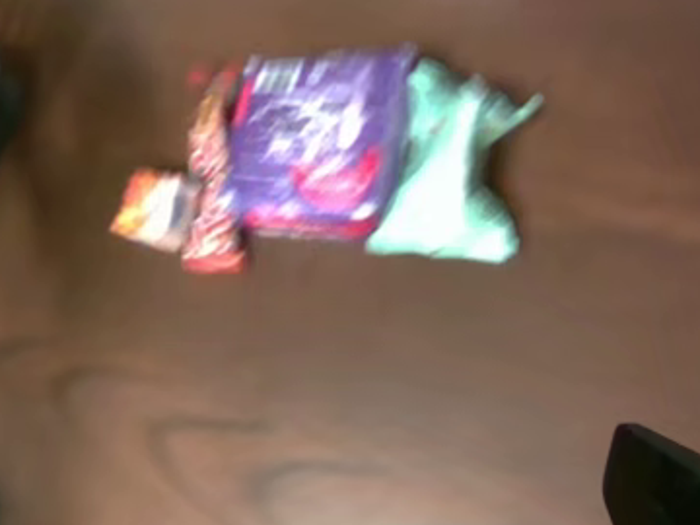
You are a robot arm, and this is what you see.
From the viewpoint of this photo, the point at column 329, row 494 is 41.3 centimeters away.
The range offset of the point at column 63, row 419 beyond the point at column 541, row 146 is 7.4 centimeters.
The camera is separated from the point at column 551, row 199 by 41.9 centimeters.
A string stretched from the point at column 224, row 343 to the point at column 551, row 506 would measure 24.3 centimeters.
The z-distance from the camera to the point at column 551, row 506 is 37.1 centimeters.
